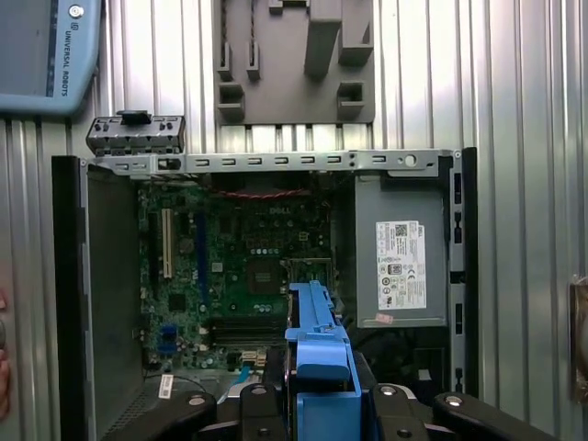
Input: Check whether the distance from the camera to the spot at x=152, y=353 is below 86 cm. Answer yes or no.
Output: Yes
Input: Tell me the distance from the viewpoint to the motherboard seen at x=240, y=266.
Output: 46.2 cm
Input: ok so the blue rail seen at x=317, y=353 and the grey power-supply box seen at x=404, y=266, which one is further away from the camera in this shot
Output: The grey power-supply box
